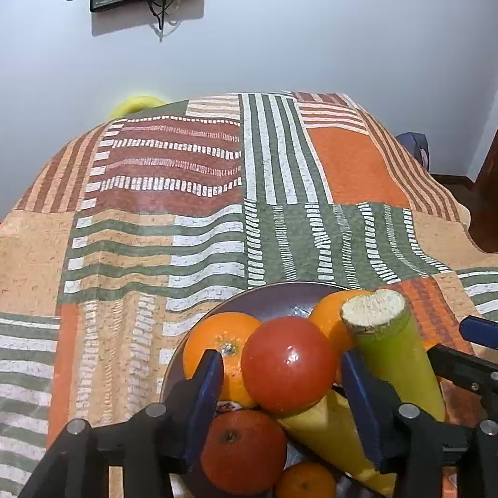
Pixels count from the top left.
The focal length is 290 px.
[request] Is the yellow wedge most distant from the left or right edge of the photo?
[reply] left
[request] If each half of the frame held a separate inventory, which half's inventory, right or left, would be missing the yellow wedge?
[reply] left
